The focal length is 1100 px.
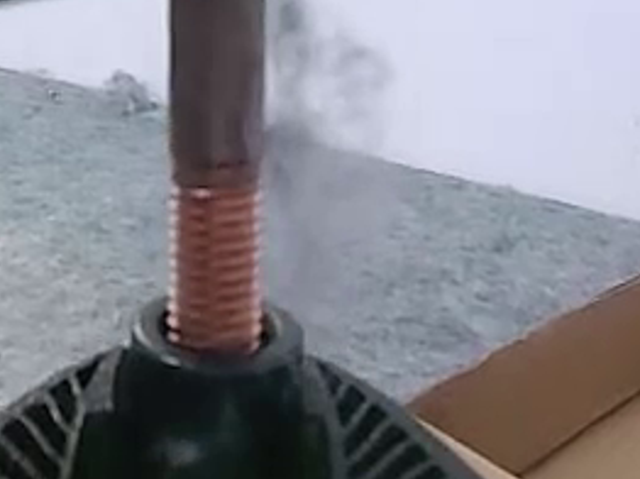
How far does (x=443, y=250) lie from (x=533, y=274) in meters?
0.04

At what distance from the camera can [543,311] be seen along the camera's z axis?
0.38 meters

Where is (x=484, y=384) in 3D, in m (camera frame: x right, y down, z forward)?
(0.039, 0.034, 0.266)

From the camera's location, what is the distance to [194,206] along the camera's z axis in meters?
0.11

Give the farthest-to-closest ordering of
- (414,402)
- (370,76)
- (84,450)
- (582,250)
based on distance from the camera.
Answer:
1. (370,76)
2. (582,250)
3. (414,402)
4. (84,450)

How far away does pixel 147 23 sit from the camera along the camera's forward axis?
551 millimetres

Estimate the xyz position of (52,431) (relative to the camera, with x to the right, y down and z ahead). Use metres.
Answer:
(-0.027, 0.019, 0.110)

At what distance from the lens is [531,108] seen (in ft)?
1.54

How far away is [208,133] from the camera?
107mm

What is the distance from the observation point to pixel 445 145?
494 mm

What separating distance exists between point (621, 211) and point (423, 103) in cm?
9.7

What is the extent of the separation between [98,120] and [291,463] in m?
0.43

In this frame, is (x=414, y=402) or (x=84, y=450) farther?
(x=414, y=402)

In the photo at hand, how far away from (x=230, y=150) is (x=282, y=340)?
0.081 feet

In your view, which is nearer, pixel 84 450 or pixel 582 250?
pixel 84 450

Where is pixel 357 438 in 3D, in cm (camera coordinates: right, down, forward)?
(0.4, 2.0, 11.4)

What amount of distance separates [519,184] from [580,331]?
0.658ft

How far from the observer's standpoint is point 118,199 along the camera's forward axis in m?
0.44

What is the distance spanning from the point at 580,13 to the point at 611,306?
187mm

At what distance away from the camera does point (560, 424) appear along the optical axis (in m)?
0.29

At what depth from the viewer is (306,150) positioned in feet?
1.68

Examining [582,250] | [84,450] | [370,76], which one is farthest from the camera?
[370,76]
